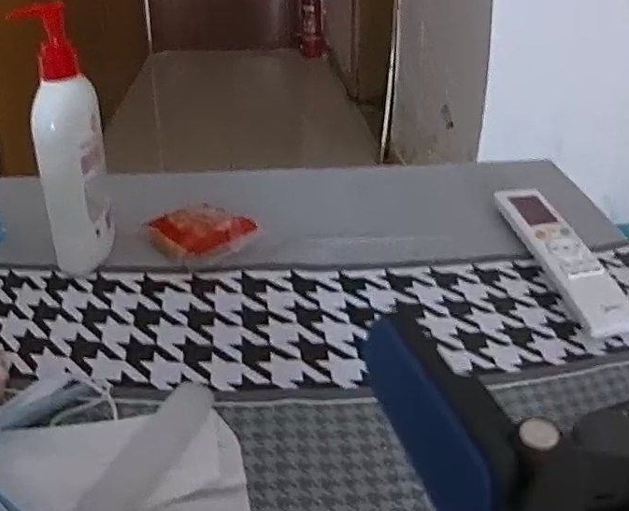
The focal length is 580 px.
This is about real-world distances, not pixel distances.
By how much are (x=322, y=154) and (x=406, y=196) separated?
1881 millimetres

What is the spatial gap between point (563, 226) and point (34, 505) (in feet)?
1.401

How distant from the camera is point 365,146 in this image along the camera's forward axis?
243.9 cm

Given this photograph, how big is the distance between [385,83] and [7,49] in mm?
1939

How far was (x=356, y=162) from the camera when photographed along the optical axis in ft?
7.565

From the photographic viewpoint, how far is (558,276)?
399 millimetres

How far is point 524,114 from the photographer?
136.9cm

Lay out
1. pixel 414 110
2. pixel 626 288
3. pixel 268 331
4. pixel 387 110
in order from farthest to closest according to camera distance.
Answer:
1. pixel 387 110
2. pixel 414 110
3. pixel 626 288
4. pixel 268 331

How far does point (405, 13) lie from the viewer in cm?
189.3

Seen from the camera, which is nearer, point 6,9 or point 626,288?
point 626,288

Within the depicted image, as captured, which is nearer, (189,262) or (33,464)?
(33,464)

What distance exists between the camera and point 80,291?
387mm

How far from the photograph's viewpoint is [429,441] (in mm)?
93

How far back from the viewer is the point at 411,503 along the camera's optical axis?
0.270m

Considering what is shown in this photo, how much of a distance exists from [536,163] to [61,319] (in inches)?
19.67

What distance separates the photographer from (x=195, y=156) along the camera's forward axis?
2.306 meters

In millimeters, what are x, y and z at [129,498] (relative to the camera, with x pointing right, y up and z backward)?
(-79, -119, -246)

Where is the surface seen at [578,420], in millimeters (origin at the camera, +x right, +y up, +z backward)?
(157, -98, -297)

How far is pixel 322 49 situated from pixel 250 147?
4.864 ft

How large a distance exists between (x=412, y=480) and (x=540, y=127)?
4.296 ft

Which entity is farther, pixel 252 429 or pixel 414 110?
pixel 414 110

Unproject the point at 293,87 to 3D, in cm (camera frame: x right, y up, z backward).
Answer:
(-9.6, 91.9, -307.7)

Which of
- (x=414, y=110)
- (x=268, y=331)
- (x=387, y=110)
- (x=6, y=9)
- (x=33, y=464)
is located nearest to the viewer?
(x=33, y=464)
